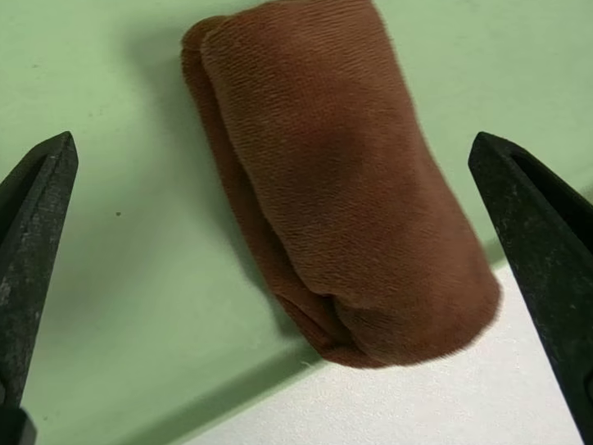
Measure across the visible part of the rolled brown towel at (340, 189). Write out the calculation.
True span ~ 12.5 cm
Edge pixels: (260, 5), (415, 363)
Span in pixels = sqrt((415 - 260)**2 + (363 - 5)**2) = 390 px
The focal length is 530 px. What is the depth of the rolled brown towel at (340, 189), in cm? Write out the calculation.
Depth = focal length * true span / span in pixels = 530 * 12.5 / 390 = 17.0 cm
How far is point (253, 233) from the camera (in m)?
0.200
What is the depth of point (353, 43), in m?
0.164
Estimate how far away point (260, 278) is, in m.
0.214
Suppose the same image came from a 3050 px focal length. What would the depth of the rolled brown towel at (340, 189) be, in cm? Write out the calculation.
Depth = focal length * true span / span in pixels = 3050 * 12.5 / 390 = 97.8 cm
